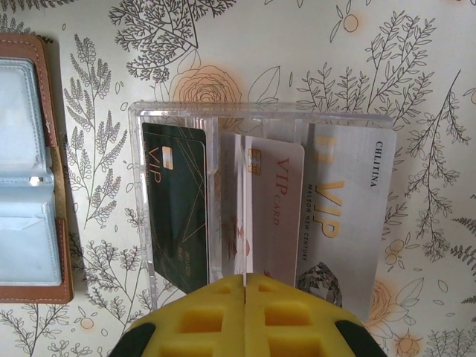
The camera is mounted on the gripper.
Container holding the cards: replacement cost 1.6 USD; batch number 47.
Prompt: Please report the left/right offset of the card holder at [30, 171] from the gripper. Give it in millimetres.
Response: left by 118

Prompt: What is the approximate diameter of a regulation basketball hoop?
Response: A regulation basketball hoop has an inner diameter of about 45 centimetres, or 18 inches.

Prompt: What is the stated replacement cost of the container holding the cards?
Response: 1.6 USD

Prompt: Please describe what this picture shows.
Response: The picture shows a clear container of cards on a surface with a botanical pattern, with part of a brown-edged wallet-like item at the left and yellow gripper fingers at the bottom.

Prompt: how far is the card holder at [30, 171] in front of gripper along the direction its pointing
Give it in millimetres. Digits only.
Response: 79

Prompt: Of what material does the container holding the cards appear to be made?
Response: The container appears to be made of clear plastic.

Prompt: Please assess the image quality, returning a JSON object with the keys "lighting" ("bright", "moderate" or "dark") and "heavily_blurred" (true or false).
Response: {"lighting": "moderate", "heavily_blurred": false}

